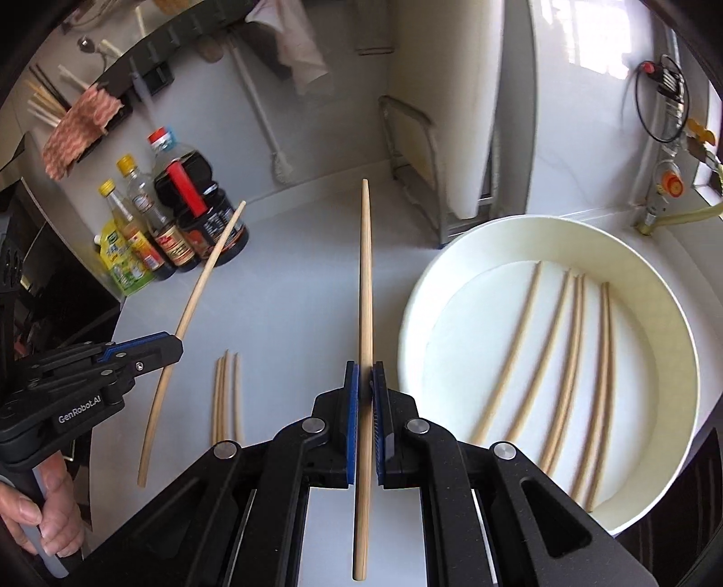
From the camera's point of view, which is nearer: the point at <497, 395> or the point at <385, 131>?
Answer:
the point at <497, 395>
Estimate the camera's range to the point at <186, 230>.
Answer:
about 365 millimeters
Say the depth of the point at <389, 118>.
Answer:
about 367 millimeters
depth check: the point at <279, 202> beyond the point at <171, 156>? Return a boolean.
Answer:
true
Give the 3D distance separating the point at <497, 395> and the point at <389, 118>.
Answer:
about 414 millimeters
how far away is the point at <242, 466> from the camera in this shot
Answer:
about 63 millimeters
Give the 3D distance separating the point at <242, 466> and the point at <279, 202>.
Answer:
about 492 millimeters
